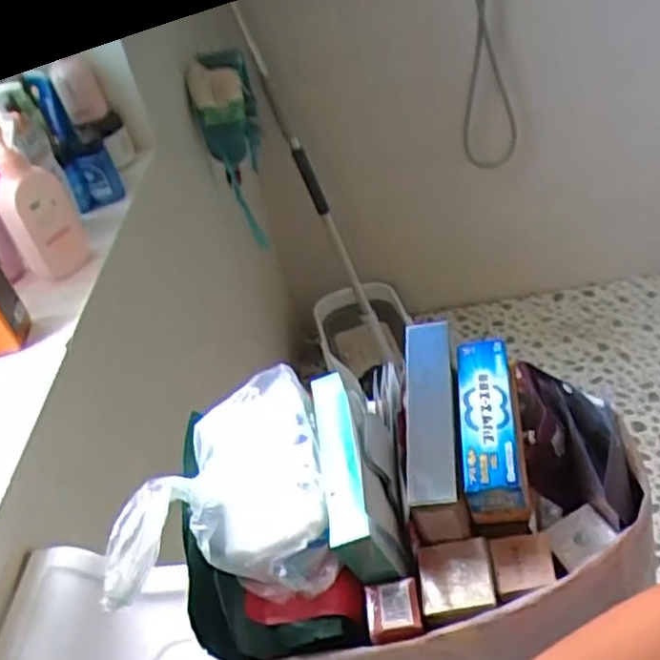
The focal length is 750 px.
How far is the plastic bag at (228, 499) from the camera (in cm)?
44.6
